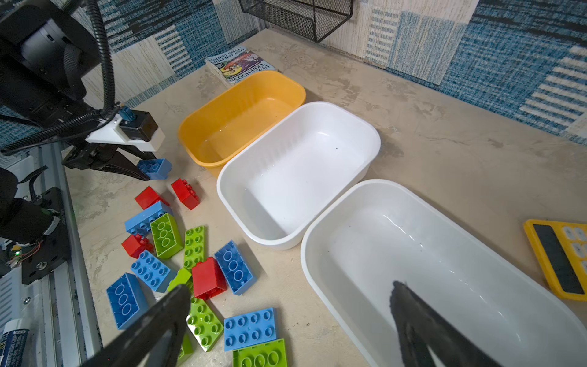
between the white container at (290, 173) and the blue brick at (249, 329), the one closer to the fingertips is the blue brick.
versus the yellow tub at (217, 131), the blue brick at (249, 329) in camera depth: closer
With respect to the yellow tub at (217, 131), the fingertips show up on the right side of the frame.
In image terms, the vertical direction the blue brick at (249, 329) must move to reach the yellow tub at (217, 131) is up.
